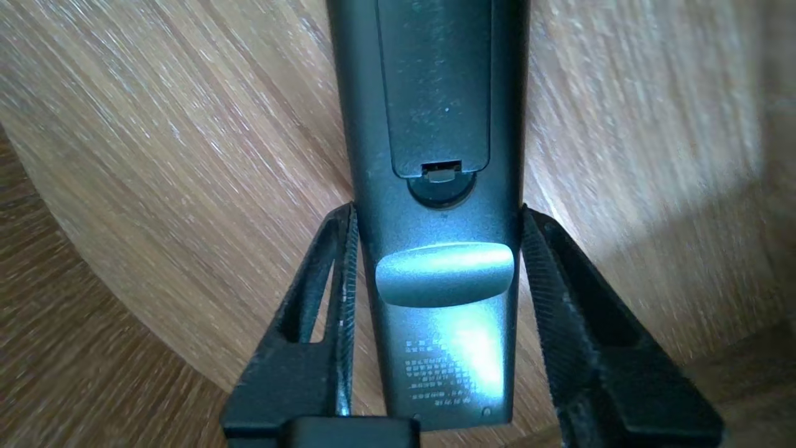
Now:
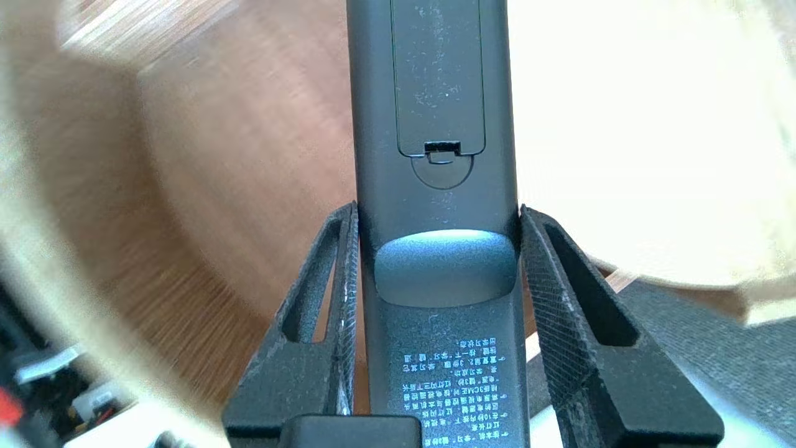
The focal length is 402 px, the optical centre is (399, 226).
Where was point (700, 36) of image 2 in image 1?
out of view
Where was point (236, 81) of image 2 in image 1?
out of view
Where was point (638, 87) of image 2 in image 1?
out of view
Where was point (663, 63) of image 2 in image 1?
out of view
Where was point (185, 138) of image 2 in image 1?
[57, 105]
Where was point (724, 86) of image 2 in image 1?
out of view
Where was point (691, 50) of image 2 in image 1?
out of view
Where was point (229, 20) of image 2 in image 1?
out of view
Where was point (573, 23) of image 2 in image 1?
out of view
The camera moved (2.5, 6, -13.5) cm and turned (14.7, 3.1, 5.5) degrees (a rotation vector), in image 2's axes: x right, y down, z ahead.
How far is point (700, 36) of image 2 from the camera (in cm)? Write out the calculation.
In image 1: out of view, so can't triangulate
Estimated depth ≈ 19.3 cm
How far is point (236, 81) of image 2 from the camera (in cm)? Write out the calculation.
In image 1: out of view, so can't triangulate
Estimated depth ≈ 24.6 cm
